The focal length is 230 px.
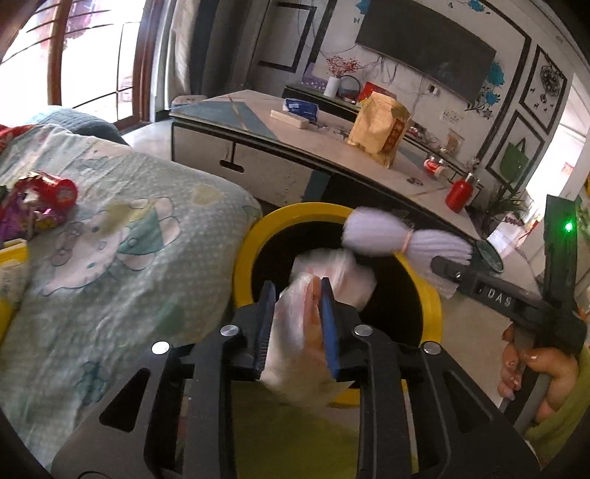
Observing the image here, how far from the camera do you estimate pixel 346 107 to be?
1.64 meters

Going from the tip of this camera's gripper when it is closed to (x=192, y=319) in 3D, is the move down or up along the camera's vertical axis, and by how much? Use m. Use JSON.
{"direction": "down", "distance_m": 0.020}

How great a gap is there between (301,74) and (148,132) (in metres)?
1.53

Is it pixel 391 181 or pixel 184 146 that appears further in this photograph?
pixel 184 146

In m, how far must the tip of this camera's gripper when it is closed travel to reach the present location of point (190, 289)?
0.07

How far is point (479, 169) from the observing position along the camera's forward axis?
165.5 cm

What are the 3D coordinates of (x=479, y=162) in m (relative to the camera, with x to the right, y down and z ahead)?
(1.829, -0.720, 1.617)

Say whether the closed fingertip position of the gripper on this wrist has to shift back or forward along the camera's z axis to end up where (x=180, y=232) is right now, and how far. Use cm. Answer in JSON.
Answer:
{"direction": "forward", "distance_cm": 2.8}

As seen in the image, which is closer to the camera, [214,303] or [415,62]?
[214,303]

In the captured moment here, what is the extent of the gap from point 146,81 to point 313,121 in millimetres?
1565

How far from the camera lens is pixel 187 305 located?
0.13 m

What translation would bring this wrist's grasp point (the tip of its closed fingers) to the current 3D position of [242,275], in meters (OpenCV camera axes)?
(-0.051, 0.004, 0.082)

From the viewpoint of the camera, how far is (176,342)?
112mm

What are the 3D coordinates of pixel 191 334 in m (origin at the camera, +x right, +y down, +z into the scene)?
(-0.067, 0.064, 0.125)

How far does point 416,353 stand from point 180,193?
0.21m

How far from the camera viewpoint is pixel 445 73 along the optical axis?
1.30 meters

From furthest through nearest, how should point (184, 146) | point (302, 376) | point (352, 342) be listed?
point (184, 146) > point (302, 376) > point (352, 342)

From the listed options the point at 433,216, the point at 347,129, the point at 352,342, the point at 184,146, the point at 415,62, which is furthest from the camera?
the point at 415,62

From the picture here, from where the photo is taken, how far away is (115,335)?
9.0 cm

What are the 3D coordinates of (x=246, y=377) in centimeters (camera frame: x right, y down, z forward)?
(-1.6, 4.8, 6.4)

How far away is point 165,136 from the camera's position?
56.32 inches

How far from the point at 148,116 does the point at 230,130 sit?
1535 millimetres

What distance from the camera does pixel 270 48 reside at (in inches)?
68.31

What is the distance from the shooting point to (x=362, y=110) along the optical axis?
2.392 ft

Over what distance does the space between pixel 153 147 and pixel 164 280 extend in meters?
1.61

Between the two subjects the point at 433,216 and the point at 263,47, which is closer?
the point at 433,216

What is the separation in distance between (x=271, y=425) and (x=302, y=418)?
0.04 m
